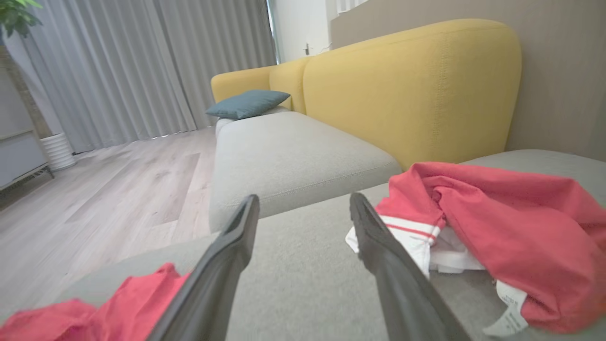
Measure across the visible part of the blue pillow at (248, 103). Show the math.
Real size ≈ 64.0 cm
Opposite edges: (207, 113), (289, 95)
Size in the image = sqrt((289 - 207)^2 + (113 - 95)^2) = 84 px
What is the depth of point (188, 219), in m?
1.17
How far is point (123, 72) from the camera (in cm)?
291.7
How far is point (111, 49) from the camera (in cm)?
278.8
